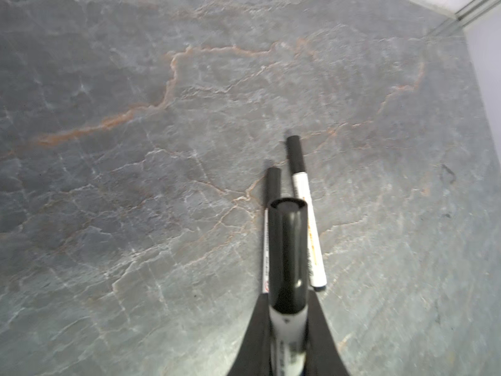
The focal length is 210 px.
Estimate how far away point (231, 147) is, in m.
0.18
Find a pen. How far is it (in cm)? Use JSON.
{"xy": [293, 145], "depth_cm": 20.2}
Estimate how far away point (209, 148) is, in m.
0.17
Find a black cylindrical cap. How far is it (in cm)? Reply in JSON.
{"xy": [287, 209], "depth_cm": 6.4}
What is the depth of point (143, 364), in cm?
13.7
